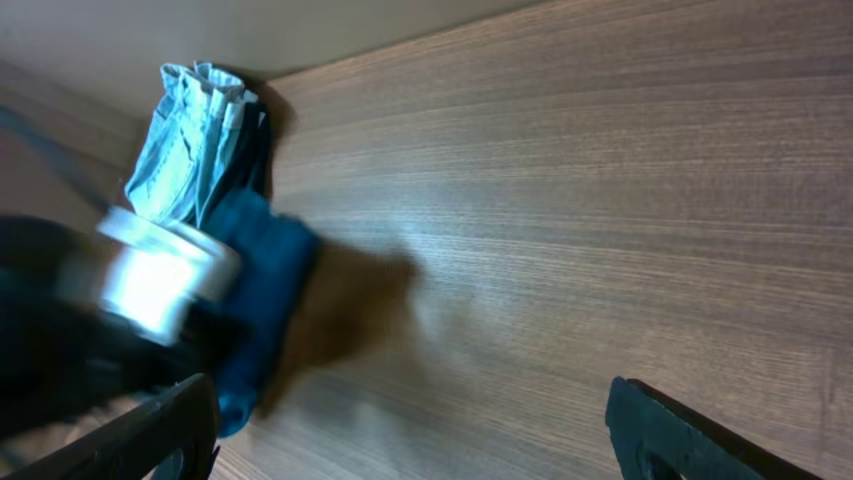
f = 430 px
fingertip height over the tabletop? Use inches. 9.8 inches
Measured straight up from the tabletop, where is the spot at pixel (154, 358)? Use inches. 7.4 inches
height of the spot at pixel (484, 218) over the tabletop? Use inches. 0.0 inches
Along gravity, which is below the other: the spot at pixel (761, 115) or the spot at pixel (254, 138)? the spot at pixel (761, 115)
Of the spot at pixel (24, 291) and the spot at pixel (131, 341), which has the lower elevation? the spot at pixel (131, 341)
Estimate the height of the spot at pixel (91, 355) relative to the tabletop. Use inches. 8.9 inches
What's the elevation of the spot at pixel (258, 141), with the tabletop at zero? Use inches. 0.8 inches
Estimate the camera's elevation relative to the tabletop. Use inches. 13.1 inches
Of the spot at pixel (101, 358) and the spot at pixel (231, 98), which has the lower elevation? the spot at pixel (231, 98)
